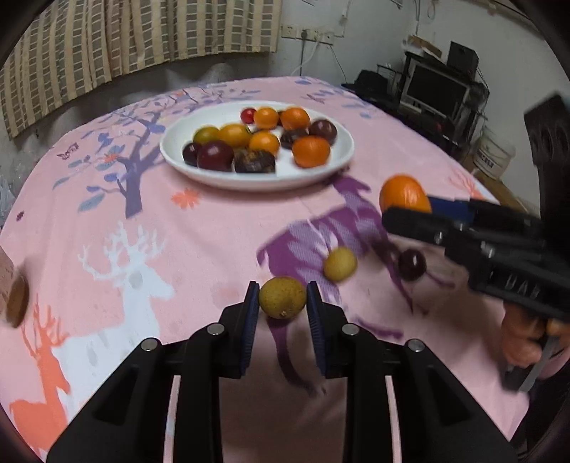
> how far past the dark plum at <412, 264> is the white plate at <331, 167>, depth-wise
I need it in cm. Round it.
5 cm
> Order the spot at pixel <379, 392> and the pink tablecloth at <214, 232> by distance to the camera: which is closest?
the spot at pixel <379, 392>
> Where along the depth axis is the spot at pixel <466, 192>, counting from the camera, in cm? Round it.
27 cm
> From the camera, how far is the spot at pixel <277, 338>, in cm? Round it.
13 cm
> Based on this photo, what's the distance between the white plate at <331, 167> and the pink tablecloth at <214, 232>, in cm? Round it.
13 cm
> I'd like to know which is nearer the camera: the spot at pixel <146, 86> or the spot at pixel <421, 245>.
the spot at pixel <421, 245>
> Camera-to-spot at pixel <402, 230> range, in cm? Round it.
11 cm
